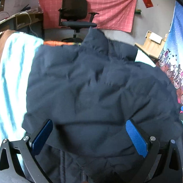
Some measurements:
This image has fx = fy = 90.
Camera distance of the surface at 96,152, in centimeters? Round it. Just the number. 10
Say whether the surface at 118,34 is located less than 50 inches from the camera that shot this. no
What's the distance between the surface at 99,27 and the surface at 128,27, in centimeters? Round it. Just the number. 66
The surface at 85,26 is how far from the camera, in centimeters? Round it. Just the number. 92
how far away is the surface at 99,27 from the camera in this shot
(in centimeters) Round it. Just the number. 137
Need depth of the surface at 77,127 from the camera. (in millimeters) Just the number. 110
